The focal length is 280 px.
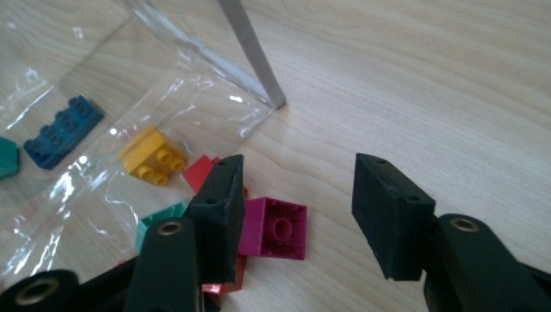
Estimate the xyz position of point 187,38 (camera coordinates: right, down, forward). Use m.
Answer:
(-0.079, -0.107, 0.255)

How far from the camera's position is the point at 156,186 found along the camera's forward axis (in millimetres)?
208

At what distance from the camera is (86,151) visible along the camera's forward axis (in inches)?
9.22

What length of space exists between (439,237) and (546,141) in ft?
0.512

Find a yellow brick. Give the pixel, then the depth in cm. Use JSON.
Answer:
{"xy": [151, 156], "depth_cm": 18.1}

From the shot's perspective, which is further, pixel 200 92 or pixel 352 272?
pixel 200 92

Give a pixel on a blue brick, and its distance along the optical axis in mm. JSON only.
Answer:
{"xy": [61, 133], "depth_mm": 237}

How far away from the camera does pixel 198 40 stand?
0.825ft

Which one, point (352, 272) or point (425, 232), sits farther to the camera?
point (352, 272)

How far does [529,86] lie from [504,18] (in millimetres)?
55

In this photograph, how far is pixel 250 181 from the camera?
0.194 m

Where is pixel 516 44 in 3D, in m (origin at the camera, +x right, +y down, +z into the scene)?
(0.161, -0.074, 0.187)

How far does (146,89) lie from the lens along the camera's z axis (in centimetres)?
24.5

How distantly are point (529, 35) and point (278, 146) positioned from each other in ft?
0.599

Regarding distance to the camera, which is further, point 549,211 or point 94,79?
point 94,79

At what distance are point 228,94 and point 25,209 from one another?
0.619 ft

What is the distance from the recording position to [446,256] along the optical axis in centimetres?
6.1

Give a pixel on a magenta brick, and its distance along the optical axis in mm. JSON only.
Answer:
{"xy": [276, 228], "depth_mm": 160}

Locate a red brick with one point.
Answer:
(200, 172)

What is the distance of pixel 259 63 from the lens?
17.5 cm

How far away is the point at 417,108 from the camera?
0.186m
